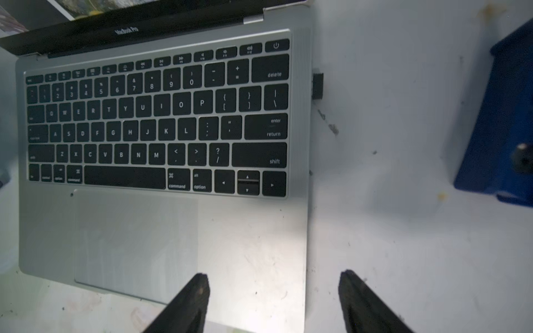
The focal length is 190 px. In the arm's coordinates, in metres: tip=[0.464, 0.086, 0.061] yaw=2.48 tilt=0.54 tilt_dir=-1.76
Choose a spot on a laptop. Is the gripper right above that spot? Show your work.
Laptop: at (250, 245)
Spot straight below the gripper: (285, 247)
Offset right in the image ≈ -0.027 m
Offset up in the image ≈ -0.002 m
Image right, in the arm's axes = (cos(yaw), sin(yaw)) = (cos(2.48), sin(2.48)) = (-0.789, 0.614)
Image up, in the arm's axes = (-sin(yaw), cos(yaw)) = (-0.614, -0.789)
Move = offset right × image right + offset up × image up = -0.027 × (-0.789, 0.614) + (-0.002) × (-0.614, -0.789) = (0.023, -0.015) m
New position = tip + move = (0.464, 0.086) + (0.023, -0.015) = (0.487, 0.071) m
Length of the move = √(0.023² + (-0.015)²) = 0.027 m
Lined up (within 0.02 m)? 0.027 ≥ 0.02, so no
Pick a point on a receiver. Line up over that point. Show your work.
Receiver: at (317, 86)
Spot straight below the gripper: (285, 247)
Offset right in the image ≈ 0.023 m
Offset up in the image ≈ 0.105 m
Image right, in the arm's axes = (cos(yaw), sin(yaw)) = (cos(2.48), sin(2.48)) = (-0.789, 0.614)
Image up, in the arm's axes = (-sin(yaw), cos(yaw)) = (-0.614, -0.789)
Move = offset right × image right + offset up × image up = 0.023 × (-0.789, 0.614) + 0.105 × (-0.614, -0.789) = (-0.083, -0.069) m
New position = tip + move = (0.464, 0.086) + (-0.083, -0.069) = (0.381, 0.017) m
Length of the move = √((-0.083)² + (-0.069)²) = 0.108 m
Lined up already (within 0.02 m)? 0.108 ≥ 0.02, so no
